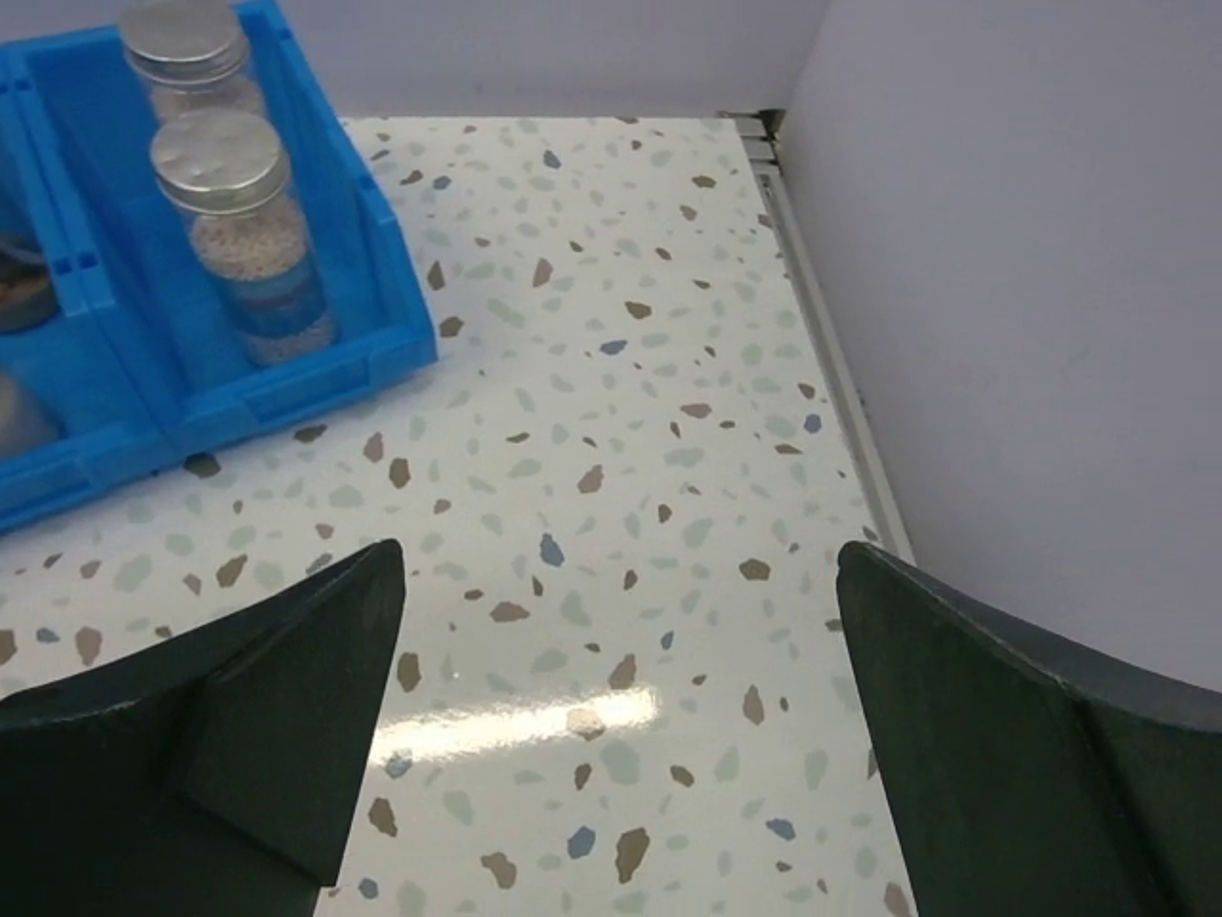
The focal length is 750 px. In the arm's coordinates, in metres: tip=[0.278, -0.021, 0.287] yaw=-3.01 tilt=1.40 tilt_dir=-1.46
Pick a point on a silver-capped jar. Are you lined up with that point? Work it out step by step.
Silver-capped jar: at (218, 157)
Spot straight below the gripper: (557, 768)
Offset right in the picture ≈ -0.175 m
Offset up in the picture ≈ 0.239 m
Picture right, in the arm's axes = (cos(yaw), sin(yaw)) = (cos(-3.01), sin(-3.01)) = (-0.991, -0.131)
Picture up, in the arm's axes = (-sin(yaw), cos(yaw)) = (0.131, -0.991)
Move = offset right × picture right + offset up × picture up = -0.175 × (-0.991, -0.131) + 0.239 × (0.131, -0.991) = (0.205, -0.214) m
Target = tip + move = (0.278, -0.021) + (0.205, -0.214) = (0.483, -0.235) m
Length of the move = √(0.205² + (-0.214)²) = 0.296 m
Lined up (within 0.02 m)? 0.296 ≥ 0.02, so no
